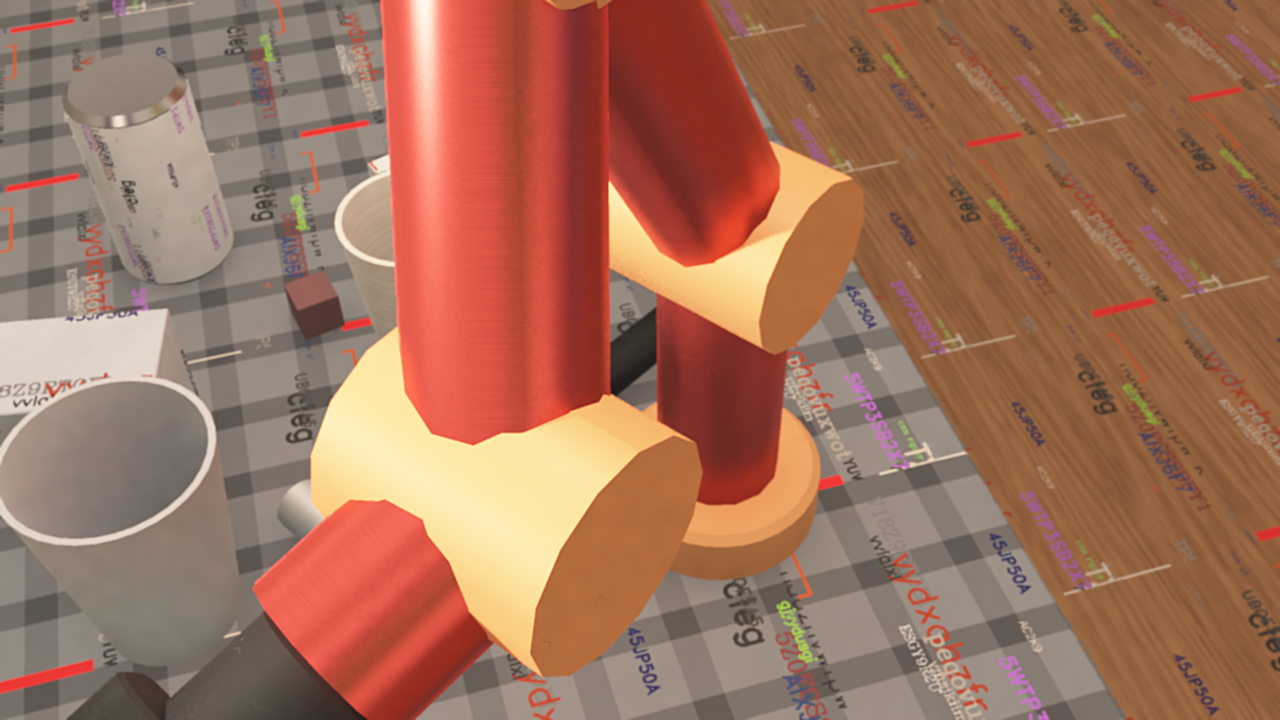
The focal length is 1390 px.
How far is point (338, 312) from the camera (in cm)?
78.8
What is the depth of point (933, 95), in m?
2.00
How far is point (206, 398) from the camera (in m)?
0.76
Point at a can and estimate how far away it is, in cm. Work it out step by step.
Position in the image: (149, 167)
Opposite edges: (112, 56), (187, 281)
Size in pixels = sqrt((187 - 112)^2 + (281 - 56)^2) = 237 px
Physical size ≈ 13.3 cm
Distance = focal length * physical size / size in pixels = 1390 * 13.3 / 237 = 78.0 cm
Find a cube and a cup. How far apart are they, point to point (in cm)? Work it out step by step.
Cube: at (314, 305), depth ≈ 77.6 cm
Cup: at (118, 484), depth ≈ 64.7 cm
Difference across the image ≈ 10.7 cm
Depth difference = 77.6 - 64.7 = 12.9 cm
Straight-line distance = sqrt(difference across the image^2 + depth difference^2) = sqrt(10.7^2 + 12.9^2) = 16.8 cm
